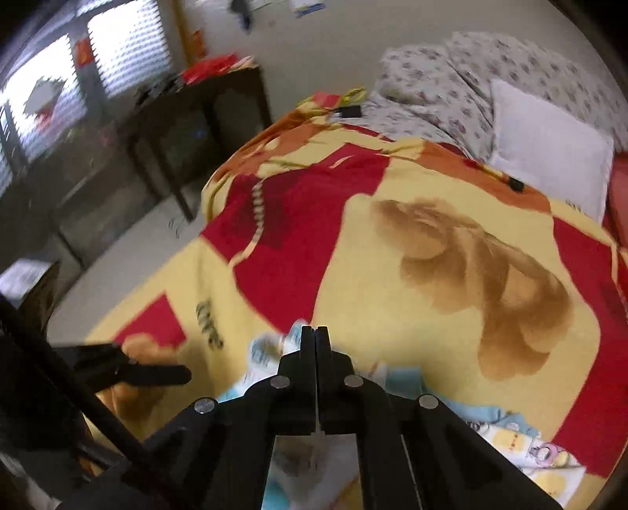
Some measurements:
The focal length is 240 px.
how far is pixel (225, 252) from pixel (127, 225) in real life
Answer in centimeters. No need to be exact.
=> 193 centimeters
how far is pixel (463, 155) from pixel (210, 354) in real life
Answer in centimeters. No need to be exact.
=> 59 centimeters
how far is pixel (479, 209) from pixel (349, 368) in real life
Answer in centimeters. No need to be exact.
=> 25 centimeters
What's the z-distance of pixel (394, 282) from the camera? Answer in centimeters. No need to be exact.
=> 17 centimeters
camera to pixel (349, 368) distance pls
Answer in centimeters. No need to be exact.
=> 9 centimeters
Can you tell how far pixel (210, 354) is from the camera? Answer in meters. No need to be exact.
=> 0.19 meters
